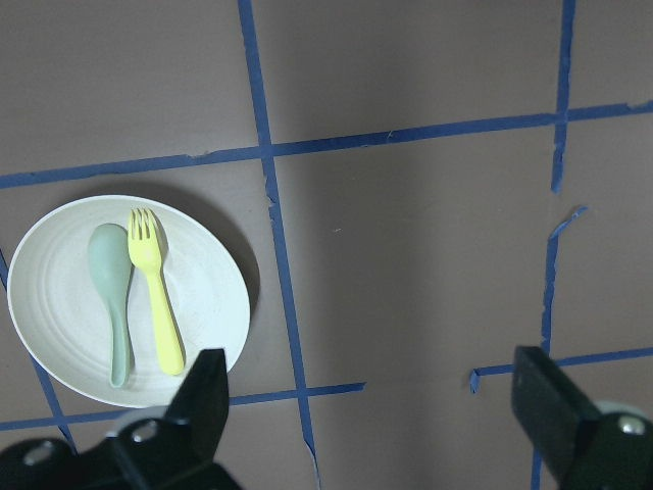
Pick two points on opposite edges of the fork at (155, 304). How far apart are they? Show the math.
True size ~ 15.4 cm
Edges: (137, 208), (169, 374)
Size in the image = sqrt((169 - 137)**2 + (374 - 208)**2) = 169 px
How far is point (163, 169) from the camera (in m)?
0.38
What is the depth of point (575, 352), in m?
0.46
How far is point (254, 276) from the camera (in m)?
0.42
